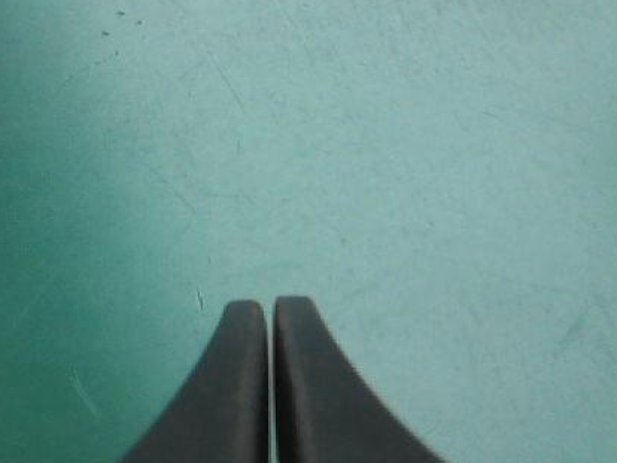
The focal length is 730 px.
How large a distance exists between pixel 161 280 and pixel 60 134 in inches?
3.33

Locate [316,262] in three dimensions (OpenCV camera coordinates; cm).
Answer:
(0.3, 1.3, 30.5)

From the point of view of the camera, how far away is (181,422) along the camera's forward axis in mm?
83

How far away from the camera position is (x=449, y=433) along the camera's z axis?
0.283 meters

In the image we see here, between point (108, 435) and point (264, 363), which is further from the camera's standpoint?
point (108, 435)

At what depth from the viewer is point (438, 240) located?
0.312 meters

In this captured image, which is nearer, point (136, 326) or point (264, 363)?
point (264, 363)

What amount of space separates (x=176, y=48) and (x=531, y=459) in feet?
0.749

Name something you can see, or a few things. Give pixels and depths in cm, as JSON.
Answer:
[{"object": "bare teal-green cover", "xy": [389, 64], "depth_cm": 34.4}]

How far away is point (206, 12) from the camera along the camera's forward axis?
35.0 cm

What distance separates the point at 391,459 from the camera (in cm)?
7.6

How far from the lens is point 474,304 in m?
0.302

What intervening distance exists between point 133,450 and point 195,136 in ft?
0.844

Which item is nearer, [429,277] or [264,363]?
[264,363]

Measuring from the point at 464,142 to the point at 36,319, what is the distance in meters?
0.195

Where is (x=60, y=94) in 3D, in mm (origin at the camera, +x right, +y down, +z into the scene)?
(-114, -63, 330)

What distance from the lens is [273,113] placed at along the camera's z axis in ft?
1.086

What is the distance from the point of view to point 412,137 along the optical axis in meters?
0.329
